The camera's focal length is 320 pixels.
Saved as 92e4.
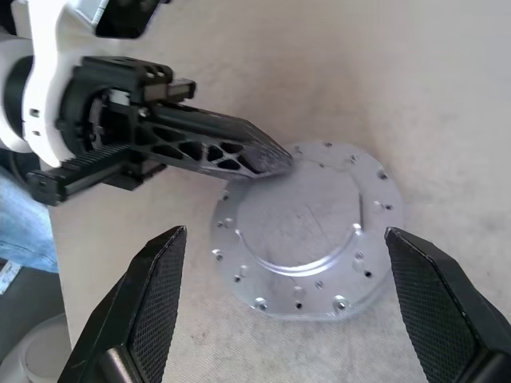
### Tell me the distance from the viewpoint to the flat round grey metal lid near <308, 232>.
14.6 centimeters from the camera.

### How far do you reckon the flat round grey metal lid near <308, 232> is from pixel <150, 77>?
Straight line: 10.0 centimeters.

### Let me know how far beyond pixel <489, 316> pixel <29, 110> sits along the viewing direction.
The gap is 7.2 centimeters.

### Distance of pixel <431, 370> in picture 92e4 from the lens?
About 7.3 centimeters from the camera.

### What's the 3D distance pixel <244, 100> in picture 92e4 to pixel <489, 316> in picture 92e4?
Looks like 21.3 centimeters.

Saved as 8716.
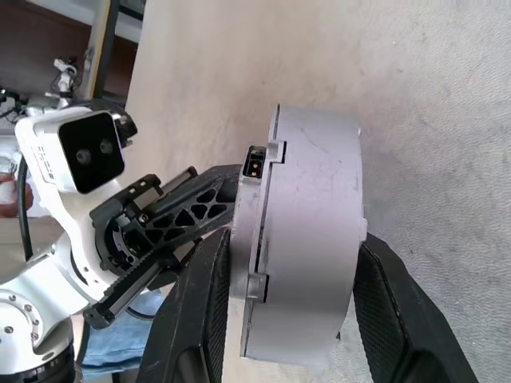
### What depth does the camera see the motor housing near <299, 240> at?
Roughly 8.1 centimeters from the viewpoint.

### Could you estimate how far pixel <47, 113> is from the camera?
Somewhere near 17.1 centimeters.

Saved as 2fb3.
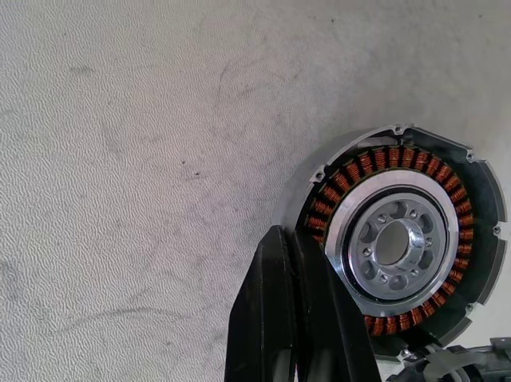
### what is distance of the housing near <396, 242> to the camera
11.6 centimeters.

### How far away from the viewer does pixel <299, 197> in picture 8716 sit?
The camera is 8.3 centimeters from pixel <299, 197> in picture 8716.

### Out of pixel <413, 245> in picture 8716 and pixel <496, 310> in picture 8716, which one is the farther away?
Pixel <413, 245> in picture 8716, it's more distant.

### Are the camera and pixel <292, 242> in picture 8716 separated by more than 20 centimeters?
Nope

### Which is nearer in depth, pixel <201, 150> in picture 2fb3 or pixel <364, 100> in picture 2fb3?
Pretty sure it's pixel <201, 150> in picture 2fb3.

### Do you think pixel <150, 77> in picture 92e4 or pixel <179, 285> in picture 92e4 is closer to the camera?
It looks like pixel <179, 285> in picture 92e4 is nearer.

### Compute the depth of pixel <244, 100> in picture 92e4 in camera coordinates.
I'd estimate 24.5 centimeters.

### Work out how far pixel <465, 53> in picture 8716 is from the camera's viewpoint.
About 12.9 centimeters.

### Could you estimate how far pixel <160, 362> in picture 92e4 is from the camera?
Depth: 7.2 centimeters.

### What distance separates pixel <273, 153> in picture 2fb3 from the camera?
Pixel <273, 153> in picture 2fb3 sits about 14.0 centimeters away.

